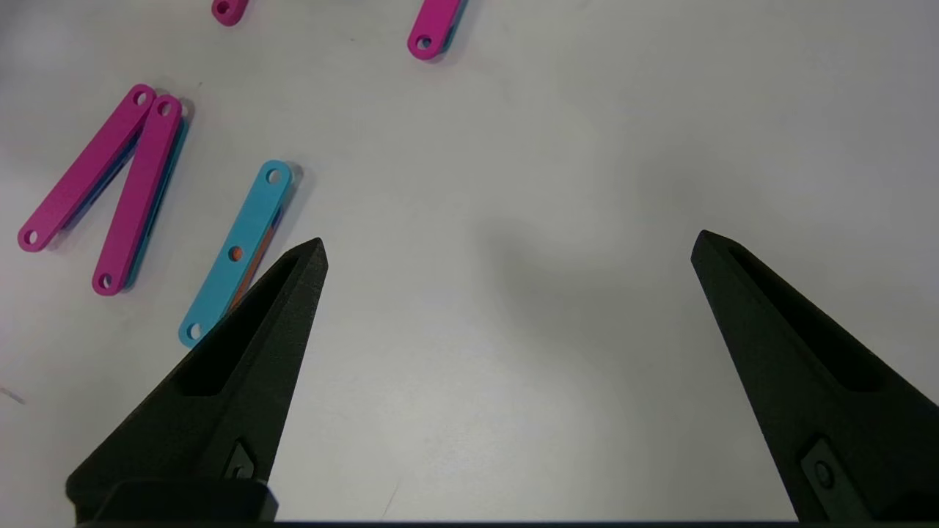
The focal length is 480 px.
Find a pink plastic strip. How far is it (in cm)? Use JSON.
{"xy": [70, 193], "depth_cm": 29.8}
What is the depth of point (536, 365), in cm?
25.1
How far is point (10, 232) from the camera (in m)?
0.32
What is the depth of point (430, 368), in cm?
26.0
